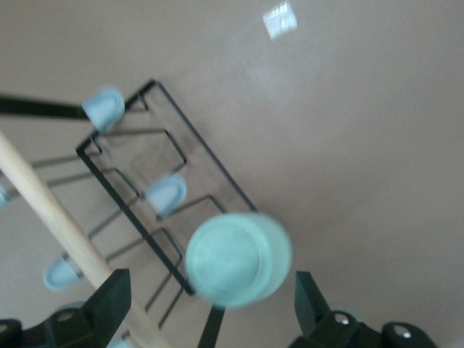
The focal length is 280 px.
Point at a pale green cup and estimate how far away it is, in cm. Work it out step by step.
Position in the image: (238, 257)
Endpoints: (236, 213), (241, 306)
Size in pixels = √((241 − 236)² + (306 − 213)²) = 93 px
True size ≈ 7.0 cm
Distance from the camera = focal length × true size / size in pixels = 280 × 7.0 / 93 = 21.1 cm
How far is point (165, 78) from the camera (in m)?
0.317
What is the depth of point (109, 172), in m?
0.344
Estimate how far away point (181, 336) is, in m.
0.369
